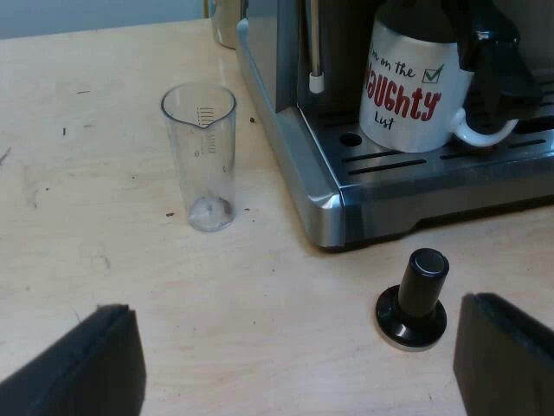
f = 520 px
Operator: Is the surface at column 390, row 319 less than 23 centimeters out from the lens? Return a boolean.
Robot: False
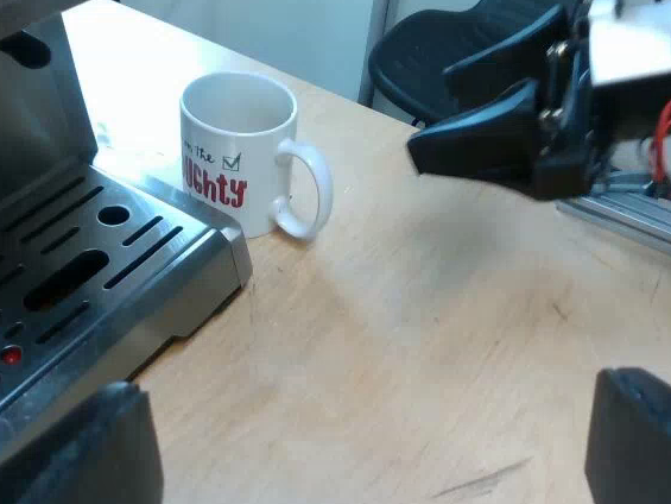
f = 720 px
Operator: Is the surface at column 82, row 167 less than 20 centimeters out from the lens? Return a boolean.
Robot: False
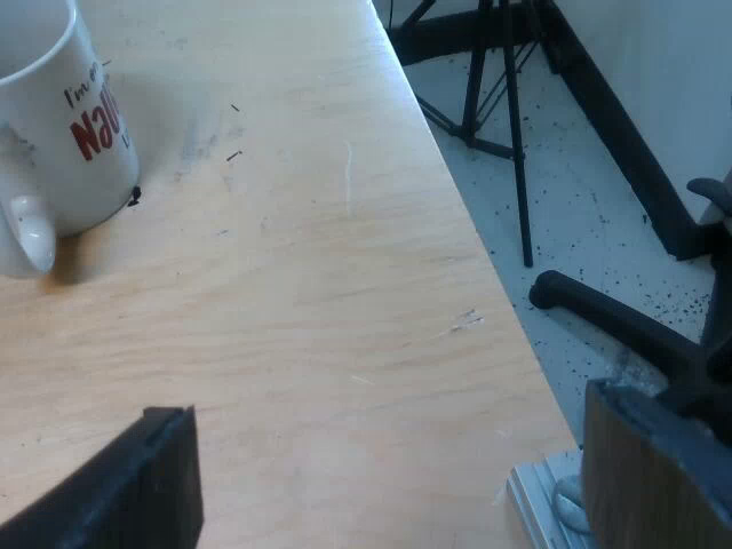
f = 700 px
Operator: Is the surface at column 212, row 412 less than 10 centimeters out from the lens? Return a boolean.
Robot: False
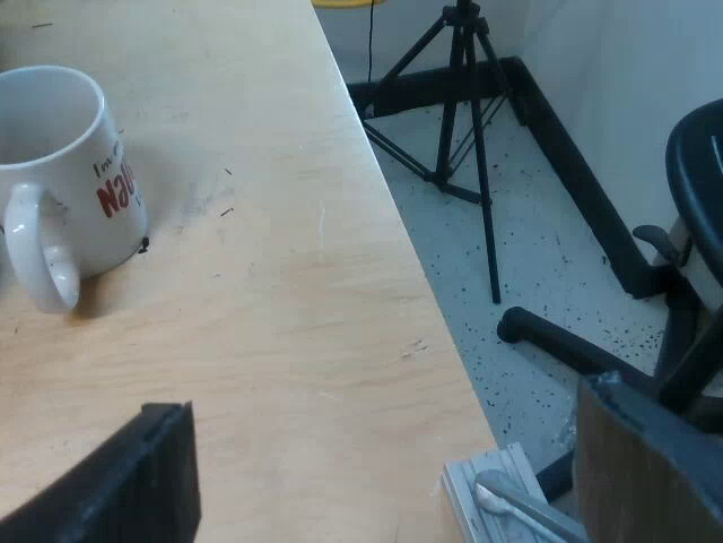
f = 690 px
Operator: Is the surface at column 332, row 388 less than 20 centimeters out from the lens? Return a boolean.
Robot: False
